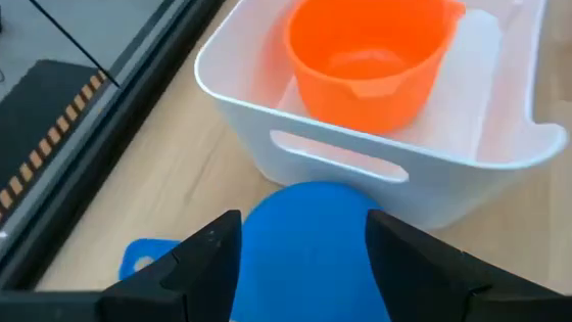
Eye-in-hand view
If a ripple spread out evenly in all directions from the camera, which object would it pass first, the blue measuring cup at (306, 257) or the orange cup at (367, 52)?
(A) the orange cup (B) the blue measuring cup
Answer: (B) the blue measuring cup
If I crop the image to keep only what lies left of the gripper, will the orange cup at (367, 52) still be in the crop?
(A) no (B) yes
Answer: (A) no
